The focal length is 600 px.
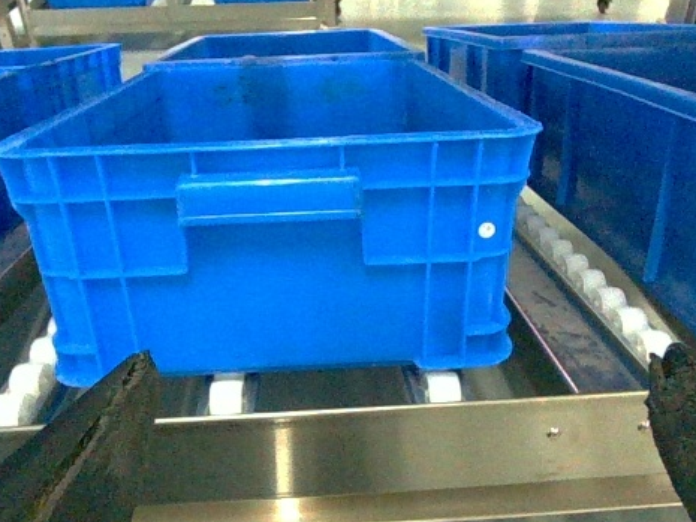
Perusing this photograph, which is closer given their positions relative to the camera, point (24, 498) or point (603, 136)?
point (24, 498)

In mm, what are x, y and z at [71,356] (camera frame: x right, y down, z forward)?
(-176, 61, 371)

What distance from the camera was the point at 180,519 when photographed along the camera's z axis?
1.136 feet

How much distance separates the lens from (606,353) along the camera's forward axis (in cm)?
39.4

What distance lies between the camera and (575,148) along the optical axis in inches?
25.59

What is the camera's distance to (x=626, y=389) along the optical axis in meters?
0.370

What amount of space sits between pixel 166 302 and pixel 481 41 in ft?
2.130

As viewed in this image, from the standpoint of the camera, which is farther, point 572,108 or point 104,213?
point 572,108

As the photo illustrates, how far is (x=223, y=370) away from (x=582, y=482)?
0.767ft

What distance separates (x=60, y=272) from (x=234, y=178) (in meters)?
0.122

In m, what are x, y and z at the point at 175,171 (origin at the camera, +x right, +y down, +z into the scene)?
(-0.095, -0.050, 0.328)

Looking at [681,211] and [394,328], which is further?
[681,211]

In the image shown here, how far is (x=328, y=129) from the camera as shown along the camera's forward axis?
751mm

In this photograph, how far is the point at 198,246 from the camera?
1.130 ft

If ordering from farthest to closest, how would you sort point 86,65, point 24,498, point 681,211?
point 86,65, point 681,211, point 24,498

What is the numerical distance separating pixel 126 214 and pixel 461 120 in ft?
0.928

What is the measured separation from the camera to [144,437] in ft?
0.307

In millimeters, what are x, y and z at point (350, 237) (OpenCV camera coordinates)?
(1, -14, 348)

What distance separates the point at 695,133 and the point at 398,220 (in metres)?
0.243

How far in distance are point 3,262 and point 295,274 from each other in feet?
1.165

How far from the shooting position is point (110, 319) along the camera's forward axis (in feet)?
1.181

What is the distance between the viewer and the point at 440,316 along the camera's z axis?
378 millimetres

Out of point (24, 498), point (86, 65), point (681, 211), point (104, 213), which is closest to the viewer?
point (24, 498)
